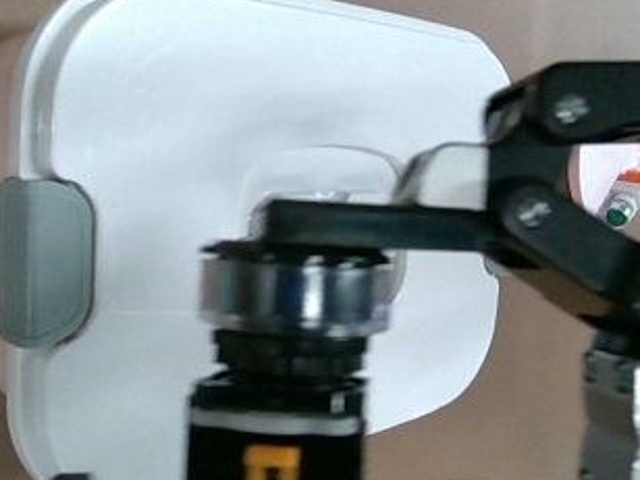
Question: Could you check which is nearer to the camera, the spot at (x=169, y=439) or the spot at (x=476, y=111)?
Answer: Pretty sure it's the spot at (x=169, y=439).

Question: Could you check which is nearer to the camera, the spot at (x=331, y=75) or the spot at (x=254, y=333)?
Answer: Pretty sure it's the spot at (x=254, y=333).

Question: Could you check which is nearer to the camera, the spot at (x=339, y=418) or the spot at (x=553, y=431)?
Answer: Pretty sure it's the spot at (x=339, y=418).

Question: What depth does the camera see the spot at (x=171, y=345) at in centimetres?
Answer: 35.5 cm, roughly.

